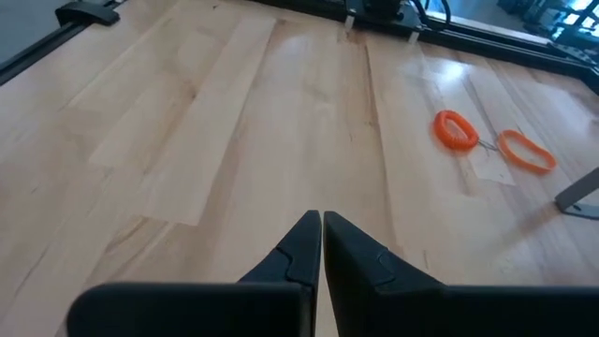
[INFO] depth offset the point at column 140, row 45 relative to the point at column 147, row 214: 14 centimetres
[INFO] the point at column 514, row 41 depth: 53 centimetres
[INFO] the point at column 514, row 41 → the point at column 450, row 20 length: 13 centimetres
[INFO] depth of the point at column 450, row 20: 52 centimetres
[INFO] camera depth of the point at column 415, row 271: 6 centimetres
[INFO] range the point at column 375, row 122 to the point at column 415, row 271: 27 centimetres
[INFO] the point at column 375, row 122 camera distance: 32 centimetres
